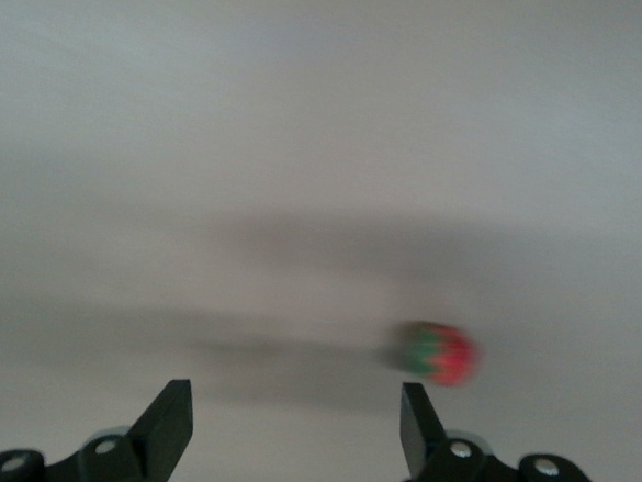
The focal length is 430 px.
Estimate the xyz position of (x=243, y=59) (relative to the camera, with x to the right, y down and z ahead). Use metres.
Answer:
(-0.037, -0.086, 0.202)

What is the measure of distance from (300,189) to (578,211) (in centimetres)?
15.4

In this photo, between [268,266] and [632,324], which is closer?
[268,266]

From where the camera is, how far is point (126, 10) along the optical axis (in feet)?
0.64

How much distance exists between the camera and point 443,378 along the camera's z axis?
22.1 cm

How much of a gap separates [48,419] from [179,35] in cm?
21.2

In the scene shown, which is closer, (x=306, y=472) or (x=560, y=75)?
(x=560, y=75)

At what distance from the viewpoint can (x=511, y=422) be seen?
25.5 centimetres

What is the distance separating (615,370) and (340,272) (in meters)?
0.18

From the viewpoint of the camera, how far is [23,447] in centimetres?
23.3

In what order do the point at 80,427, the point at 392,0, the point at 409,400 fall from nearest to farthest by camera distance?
1. the point at 409,400
2. the point at 392,0
3. the point at 80,427

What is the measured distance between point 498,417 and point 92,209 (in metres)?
0.26

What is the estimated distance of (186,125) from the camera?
0.21m

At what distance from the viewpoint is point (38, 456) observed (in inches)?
4.10

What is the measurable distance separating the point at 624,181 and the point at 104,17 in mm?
278

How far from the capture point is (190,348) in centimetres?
22.9

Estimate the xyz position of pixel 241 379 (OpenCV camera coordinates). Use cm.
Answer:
(-4.4, 7.7, 23.6)

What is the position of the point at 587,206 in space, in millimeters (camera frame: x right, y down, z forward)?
(148, -19, 231)

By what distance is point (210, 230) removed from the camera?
217mm

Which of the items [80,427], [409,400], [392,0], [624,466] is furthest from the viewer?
[624,466]

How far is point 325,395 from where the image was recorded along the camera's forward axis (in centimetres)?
24.2

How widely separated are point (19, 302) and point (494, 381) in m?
0.26
